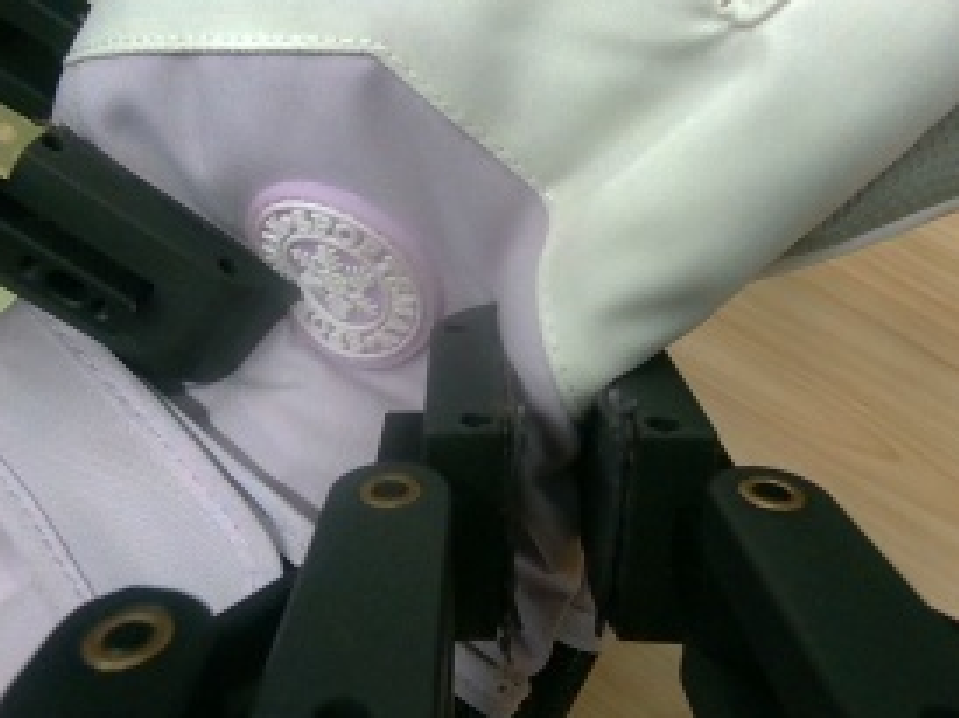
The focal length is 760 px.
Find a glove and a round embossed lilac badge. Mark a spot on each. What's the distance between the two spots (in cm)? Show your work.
Glove: pixel (530, 117), depth ≈ 7.6 cm
Round embossed lilac badge: pixel (323, 239), depth ≈ 8.9 cm
Gap across the image ≈ 2.5 cm
Depth gap = 8.9 − 7.6 = 1.3 cm
Distance = √(gap across the image² + depth gap²) = √(2.5² + 1.3²) = 2.8 cm
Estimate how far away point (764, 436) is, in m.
0.287
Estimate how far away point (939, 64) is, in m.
0.067
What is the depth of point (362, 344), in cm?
9.5
